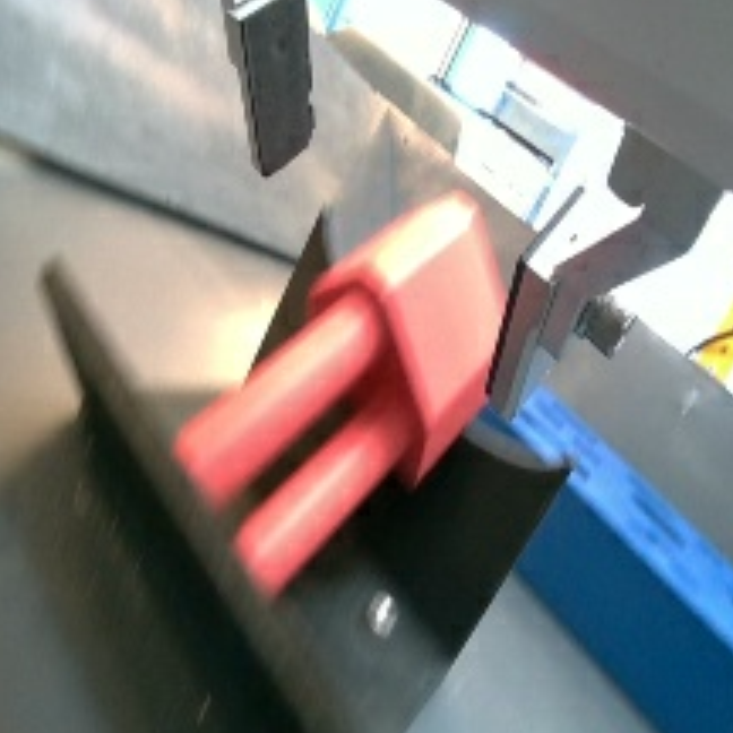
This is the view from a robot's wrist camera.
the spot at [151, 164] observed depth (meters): 0.333
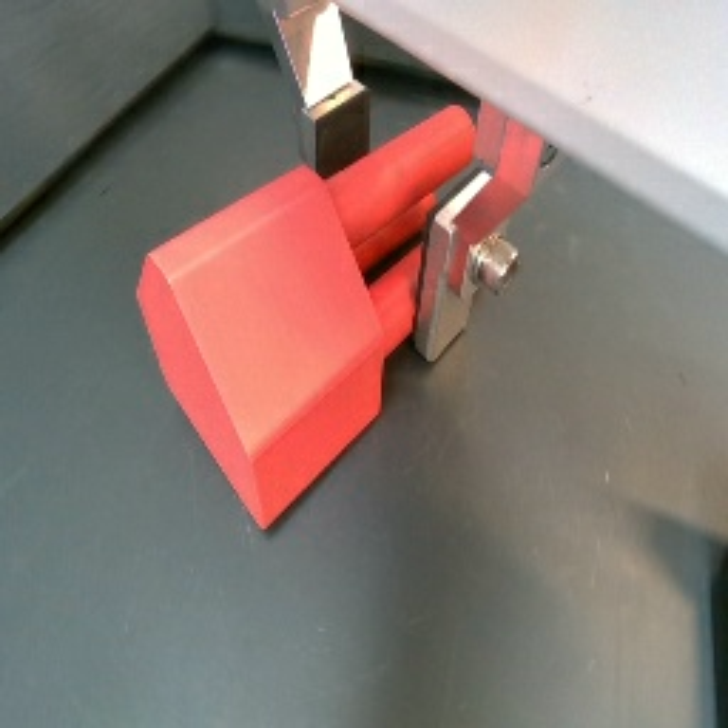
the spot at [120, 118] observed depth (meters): 0.213
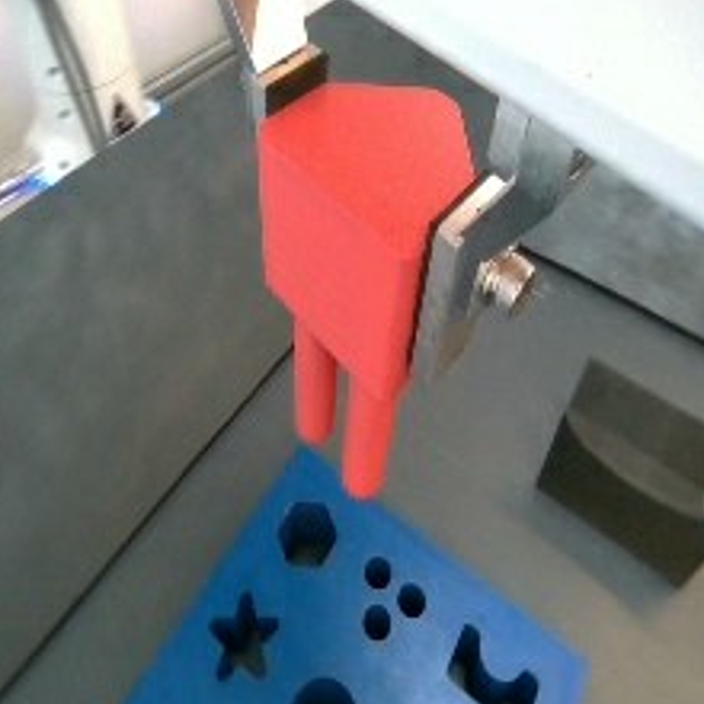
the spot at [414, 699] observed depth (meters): 0.301
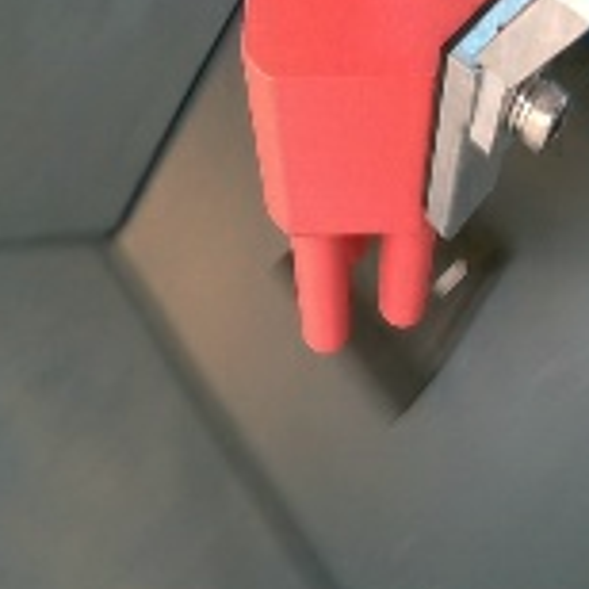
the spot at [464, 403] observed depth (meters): 0.406
